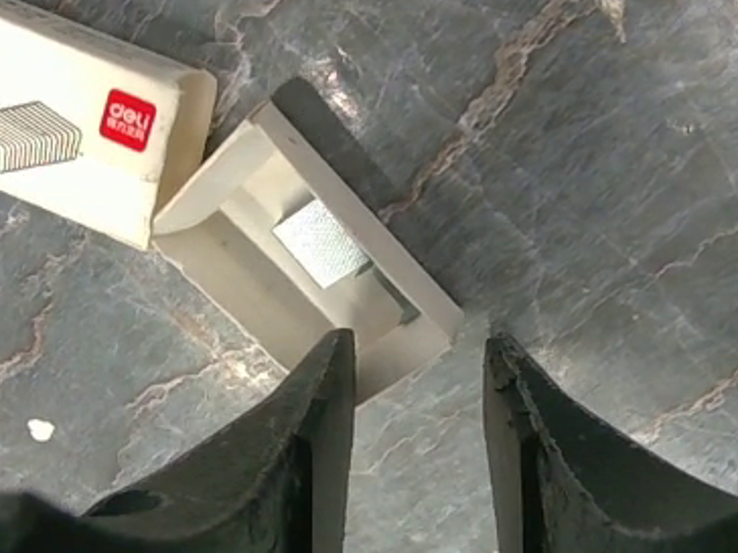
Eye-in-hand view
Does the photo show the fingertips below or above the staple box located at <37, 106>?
Below.
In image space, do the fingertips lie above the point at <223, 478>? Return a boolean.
True.
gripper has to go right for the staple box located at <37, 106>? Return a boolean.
False
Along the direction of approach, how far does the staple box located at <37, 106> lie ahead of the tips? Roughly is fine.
About 2 centimetres.
